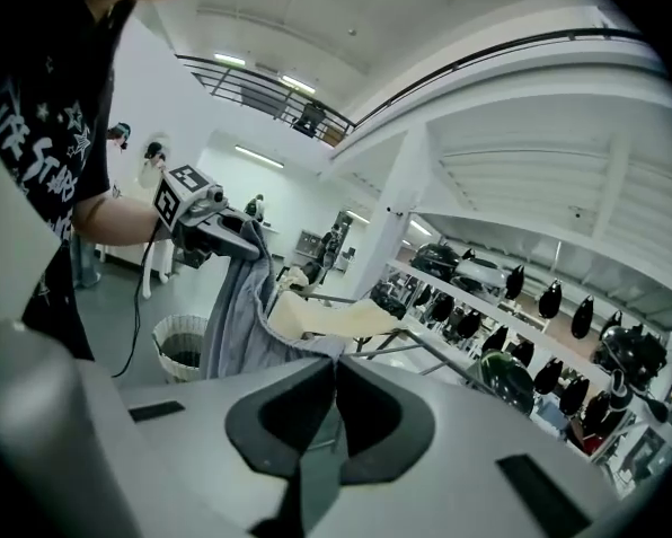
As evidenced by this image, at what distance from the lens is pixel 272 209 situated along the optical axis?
4.27 meters

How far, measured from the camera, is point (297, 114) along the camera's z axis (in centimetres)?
300.8

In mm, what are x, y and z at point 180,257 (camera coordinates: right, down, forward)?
(-285, -22, 252)

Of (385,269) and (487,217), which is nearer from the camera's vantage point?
(487,217)

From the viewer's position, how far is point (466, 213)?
800 mm

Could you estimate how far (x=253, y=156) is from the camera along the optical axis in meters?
3.67

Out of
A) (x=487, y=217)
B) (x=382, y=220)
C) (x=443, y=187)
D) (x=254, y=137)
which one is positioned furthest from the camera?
(x=254, y=137)

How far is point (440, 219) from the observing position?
3.498ft

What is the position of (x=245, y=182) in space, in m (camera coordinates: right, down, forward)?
(-2.307, -2.210, 3.800)

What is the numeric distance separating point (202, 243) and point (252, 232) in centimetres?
8.5

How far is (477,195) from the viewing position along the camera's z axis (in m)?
2.00

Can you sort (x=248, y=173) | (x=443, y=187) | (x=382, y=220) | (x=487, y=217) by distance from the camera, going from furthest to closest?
(x=248, y=173), (x=443, y=187), (x=382, y=220), (x=487, y=217)

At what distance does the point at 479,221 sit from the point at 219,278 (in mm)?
3015

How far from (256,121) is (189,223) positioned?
156.58 inches

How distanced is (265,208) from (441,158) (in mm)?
4024

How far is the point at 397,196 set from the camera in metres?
1.21

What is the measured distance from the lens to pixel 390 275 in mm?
1358

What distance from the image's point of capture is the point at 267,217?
4294 mm

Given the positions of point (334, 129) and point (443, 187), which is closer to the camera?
point (443, 187)

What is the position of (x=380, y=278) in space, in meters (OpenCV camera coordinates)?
(0.349, 0.070, 1.312)

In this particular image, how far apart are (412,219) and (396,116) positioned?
4.285ft

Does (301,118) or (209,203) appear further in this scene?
(301,118)

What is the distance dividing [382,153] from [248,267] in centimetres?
235.5
